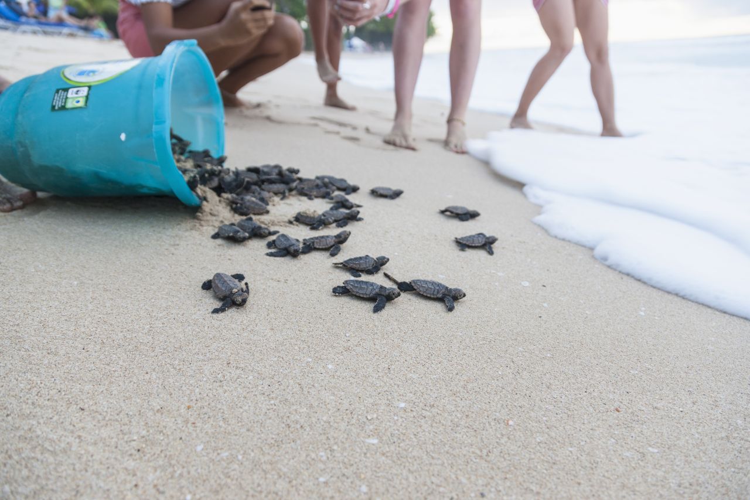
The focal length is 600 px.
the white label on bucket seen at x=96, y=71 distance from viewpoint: 0.870 meters
